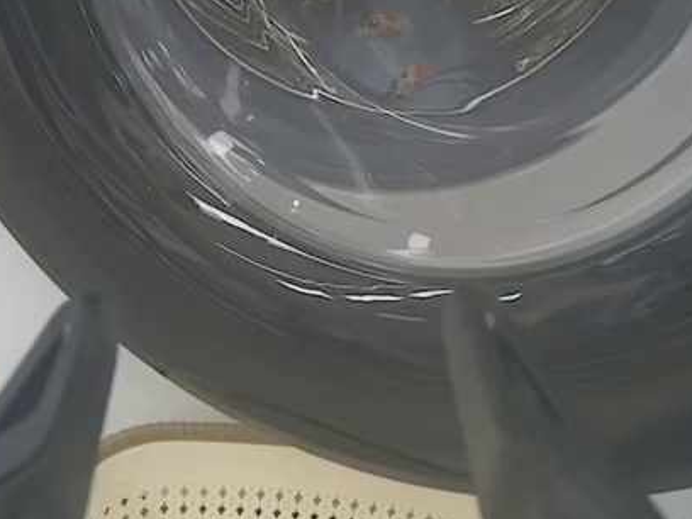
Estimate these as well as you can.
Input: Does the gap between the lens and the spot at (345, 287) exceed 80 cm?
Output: no
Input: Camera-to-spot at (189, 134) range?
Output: 38.8 cm
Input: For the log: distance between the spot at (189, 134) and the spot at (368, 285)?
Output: 11.2 cm
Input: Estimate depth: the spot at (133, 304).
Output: 40.4 cm
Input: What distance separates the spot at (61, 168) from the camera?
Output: 38.6 cm
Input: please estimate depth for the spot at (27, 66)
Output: 36.3 cm
